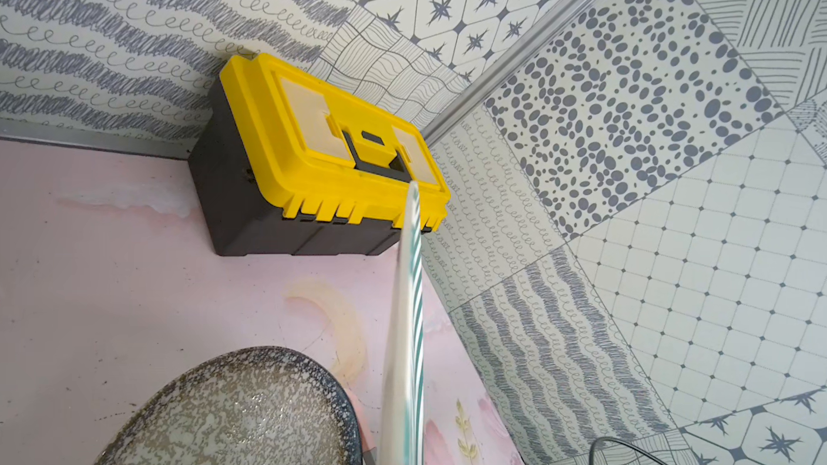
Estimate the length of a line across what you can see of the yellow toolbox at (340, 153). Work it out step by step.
Actual size ≈ 35.0 cm
Edges: (190, 154), (430, 153)
Size in the image = sqrt((430 - 190)^2 + (154 - 153)^2) = 240 px
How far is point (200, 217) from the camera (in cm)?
49.6
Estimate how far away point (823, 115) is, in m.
0.546
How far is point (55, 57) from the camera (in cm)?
34.8
